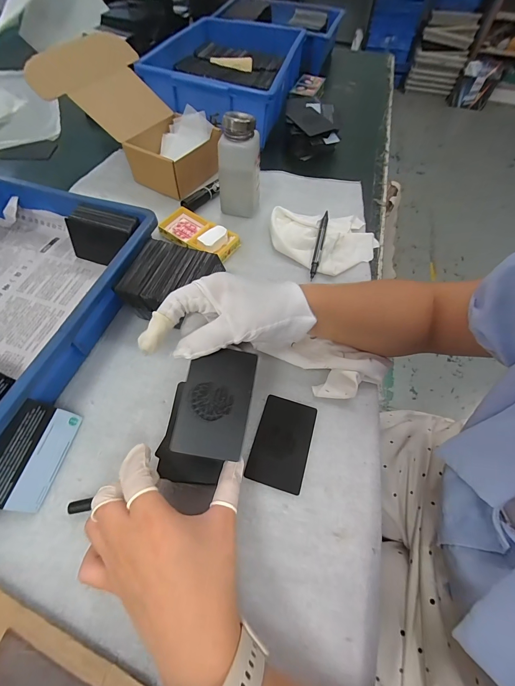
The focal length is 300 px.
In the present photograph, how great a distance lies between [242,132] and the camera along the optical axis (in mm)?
364

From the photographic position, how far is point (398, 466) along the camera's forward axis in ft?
1.398

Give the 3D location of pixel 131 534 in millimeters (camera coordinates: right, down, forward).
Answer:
(-80, 122, 188)

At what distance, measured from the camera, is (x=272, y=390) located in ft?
1.050

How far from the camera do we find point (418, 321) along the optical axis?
1.027ft

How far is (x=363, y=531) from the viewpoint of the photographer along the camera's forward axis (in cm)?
26.0

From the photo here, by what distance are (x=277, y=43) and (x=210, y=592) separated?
970 millimetres

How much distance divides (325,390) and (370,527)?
0.128 metres

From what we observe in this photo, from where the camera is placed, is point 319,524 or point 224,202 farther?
point 224,202

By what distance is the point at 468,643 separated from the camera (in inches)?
7.84

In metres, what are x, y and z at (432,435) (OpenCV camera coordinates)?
(0.261, 0.138, 0.444)

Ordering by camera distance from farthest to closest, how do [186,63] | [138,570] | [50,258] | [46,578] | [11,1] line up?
[11,1]
[186,63]
[50,258]
[46,578]
[138,570]

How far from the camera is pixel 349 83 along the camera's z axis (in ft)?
2.387

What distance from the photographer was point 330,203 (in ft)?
1.626

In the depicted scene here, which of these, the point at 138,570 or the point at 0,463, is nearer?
the point at 138,570

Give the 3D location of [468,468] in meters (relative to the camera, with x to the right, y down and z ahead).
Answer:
(0.173, 0.102, 0.242)

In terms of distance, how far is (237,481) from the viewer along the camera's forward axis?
9.19 inches

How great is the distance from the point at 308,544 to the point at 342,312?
0.208 metres

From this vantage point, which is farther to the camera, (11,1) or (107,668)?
(11,1)

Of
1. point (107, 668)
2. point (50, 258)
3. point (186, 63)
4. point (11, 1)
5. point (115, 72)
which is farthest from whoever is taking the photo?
point (11, 1)

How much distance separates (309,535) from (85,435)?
23.1 cm

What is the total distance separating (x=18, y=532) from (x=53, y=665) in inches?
3.86

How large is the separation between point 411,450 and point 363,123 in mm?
821
